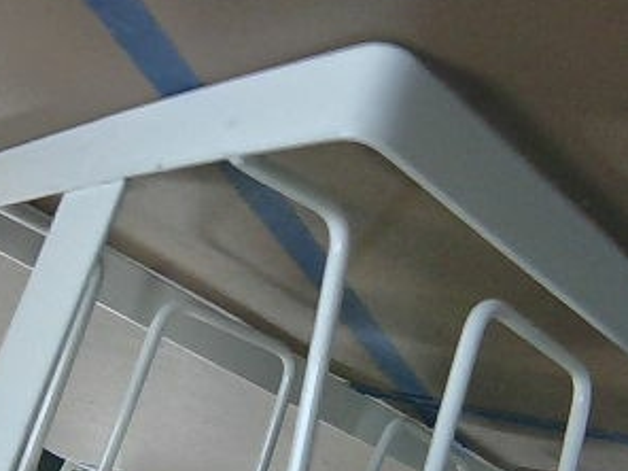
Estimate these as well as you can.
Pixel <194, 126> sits 155 millimeters from the camera.
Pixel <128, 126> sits 170 millimeters from the camera.
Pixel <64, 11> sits 149 millimeters from the camera.
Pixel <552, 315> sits 206 millimeters from the camera.
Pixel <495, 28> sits 125 millimeters from the camera.
